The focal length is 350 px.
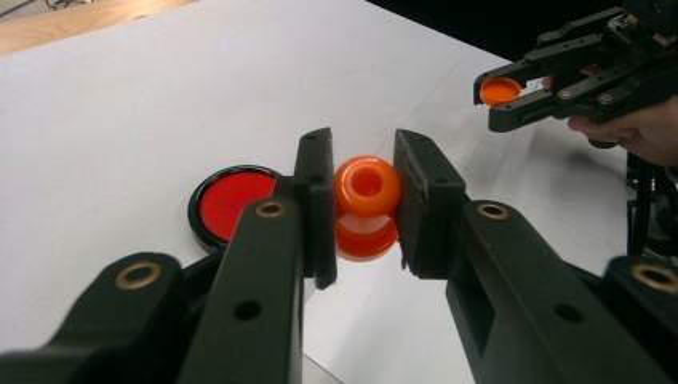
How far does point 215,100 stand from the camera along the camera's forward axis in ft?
0.960

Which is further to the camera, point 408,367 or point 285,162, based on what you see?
point 285,162

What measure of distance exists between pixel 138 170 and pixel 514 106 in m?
0.257

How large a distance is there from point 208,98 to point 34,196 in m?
0.140

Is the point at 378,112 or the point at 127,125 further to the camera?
the point at 378,112

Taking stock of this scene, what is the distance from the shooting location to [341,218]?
10.3 cm

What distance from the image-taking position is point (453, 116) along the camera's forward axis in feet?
1.116

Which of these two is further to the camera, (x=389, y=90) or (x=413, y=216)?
(x=389, y=90)

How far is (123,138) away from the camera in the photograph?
24.7 centimetres

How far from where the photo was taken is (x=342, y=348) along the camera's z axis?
17.8 cm

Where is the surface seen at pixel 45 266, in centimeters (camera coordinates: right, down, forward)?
(-15.3, 3.9, 17.9)

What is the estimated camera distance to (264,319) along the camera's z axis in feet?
0.164

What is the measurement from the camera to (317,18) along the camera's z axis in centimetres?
43.3

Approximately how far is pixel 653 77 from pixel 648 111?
0.033 metres

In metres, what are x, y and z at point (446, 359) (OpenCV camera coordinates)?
(0.057, 0.089, 0.184)

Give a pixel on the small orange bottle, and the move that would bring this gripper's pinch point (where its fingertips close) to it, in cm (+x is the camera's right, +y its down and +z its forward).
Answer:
(365,192), offset (0.3, 0.5, -0.3)

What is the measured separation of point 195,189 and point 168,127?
6.8cm

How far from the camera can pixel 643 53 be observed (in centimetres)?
21.8
